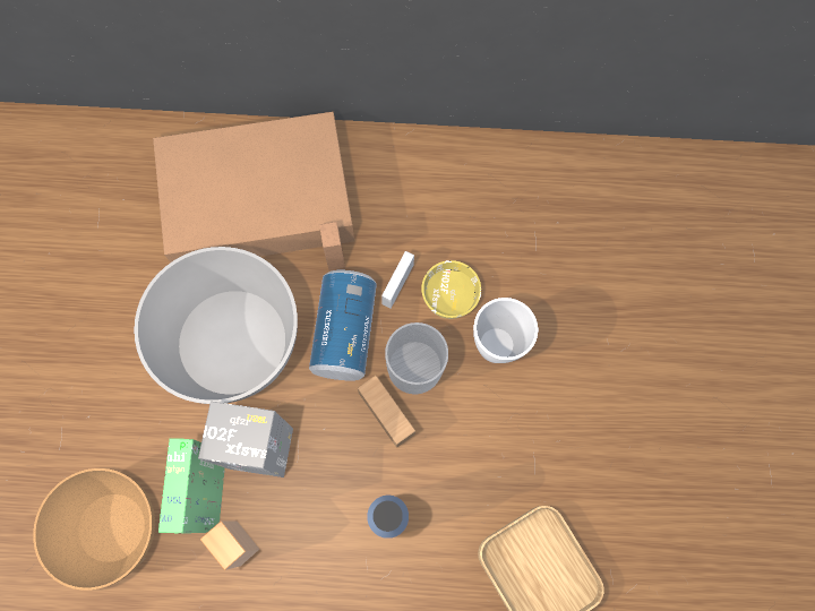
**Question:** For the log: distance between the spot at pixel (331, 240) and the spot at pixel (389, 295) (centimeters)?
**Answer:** 9.9 centimeters

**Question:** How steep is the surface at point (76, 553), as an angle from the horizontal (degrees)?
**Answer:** 54°

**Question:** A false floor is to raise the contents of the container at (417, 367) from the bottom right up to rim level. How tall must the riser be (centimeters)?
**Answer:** 7.7 centimeters

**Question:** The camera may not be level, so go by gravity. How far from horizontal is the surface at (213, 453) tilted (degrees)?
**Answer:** 0°

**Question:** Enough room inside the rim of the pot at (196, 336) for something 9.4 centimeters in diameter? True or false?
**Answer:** true

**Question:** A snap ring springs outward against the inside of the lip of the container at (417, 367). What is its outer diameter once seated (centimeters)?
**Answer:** 6.7 centimeters

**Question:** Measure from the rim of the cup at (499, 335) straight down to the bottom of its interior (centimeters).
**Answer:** 8.1 centimeters

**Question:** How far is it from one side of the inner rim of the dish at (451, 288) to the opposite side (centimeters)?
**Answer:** 6.9 centimeters

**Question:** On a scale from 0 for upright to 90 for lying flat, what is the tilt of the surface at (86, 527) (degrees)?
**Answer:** 90°

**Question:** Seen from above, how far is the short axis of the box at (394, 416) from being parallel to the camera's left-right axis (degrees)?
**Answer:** 39°

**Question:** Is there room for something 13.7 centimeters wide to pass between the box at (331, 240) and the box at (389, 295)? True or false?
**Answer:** false

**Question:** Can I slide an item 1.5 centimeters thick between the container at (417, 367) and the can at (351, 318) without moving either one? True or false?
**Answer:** true

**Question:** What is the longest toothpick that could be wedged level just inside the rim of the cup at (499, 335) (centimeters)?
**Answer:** 6.7 centimeters

